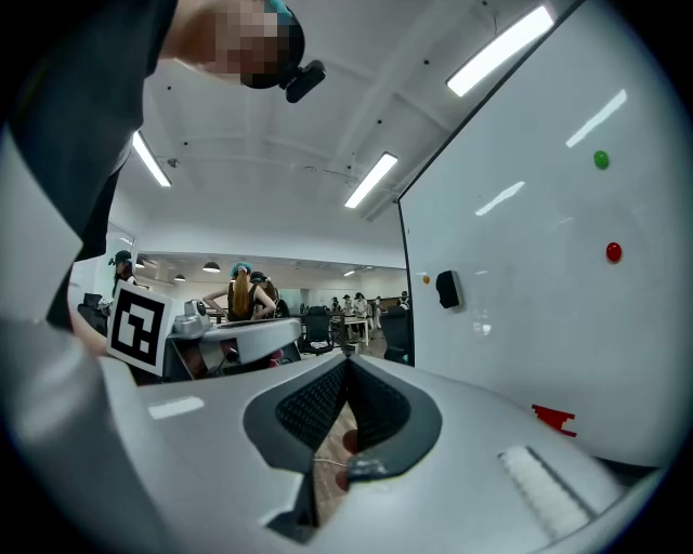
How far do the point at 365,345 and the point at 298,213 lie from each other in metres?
3.50

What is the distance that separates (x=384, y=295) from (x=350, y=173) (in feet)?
12.00

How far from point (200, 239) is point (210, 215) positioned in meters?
0.54

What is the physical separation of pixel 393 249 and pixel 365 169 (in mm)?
2429

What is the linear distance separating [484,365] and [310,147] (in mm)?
3060

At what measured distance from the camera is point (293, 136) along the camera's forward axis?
6.382 ft

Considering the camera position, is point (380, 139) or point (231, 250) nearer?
point (380, 139)

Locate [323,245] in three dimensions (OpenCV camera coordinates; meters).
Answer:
(-0.566, -0.670, 3.675)

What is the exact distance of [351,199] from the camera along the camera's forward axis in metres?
2.37

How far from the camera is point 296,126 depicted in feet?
5.82

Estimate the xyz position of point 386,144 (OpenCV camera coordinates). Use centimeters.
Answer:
(59.3, -202.6, 211.6)

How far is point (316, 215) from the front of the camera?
363.2 cm

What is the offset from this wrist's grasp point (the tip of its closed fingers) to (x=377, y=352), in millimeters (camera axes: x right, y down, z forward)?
(631, 1603, 3132)

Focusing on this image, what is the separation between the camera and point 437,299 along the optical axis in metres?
0.54

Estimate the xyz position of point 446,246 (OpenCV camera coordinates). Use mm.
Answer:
(333, -95, 498)

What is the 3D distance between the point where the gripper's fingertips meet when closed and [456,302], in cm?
47.1

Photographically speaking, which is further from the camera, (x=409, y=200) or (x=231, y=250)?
(x=231, y=250)

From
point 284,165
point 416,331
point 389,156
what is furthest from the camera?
point 284,165

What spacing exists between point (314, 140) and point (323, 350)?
3282 mm

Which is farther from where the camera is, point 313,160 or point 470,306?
point 313,160

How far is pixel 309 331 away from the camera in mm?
2774

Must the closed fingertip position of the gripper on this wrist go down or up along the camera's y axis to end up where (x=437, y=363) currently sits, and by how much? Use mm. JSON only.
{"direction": "down", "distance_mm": 272}

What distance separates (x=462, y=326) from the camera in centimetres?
42.4

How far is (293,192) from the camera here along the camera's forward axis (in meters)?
3.19

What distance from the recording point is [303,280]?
5.19 meters

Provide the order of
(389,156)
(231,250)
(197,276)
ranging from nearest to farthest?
(389,156)
(231,250)
(197,276)

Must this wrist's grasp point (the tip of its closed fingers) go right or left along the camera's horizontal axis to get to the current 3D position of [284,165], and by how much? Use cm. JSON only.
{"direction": "left", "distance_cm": 80.3}
